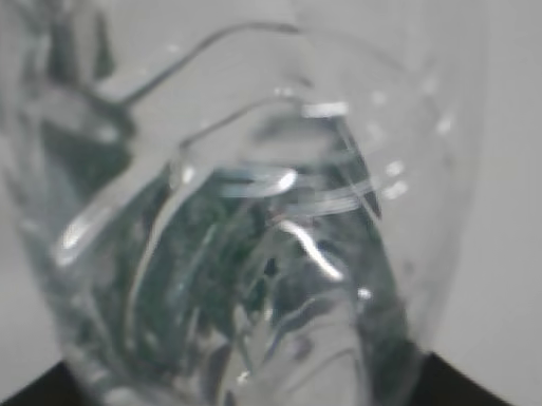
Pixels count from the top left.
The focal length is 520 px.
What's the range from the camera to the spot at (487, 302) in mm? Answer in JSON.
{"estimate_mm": 377}

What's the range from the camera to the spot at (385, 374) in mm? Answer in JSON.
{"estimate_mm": 82}

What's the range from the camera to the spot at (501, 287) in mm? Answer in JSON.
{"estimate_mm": 376}

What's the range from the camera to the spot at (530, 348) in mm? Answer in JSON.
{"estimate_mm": 374}

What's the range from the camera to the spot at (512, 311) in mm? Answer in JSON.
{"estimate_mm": 375}

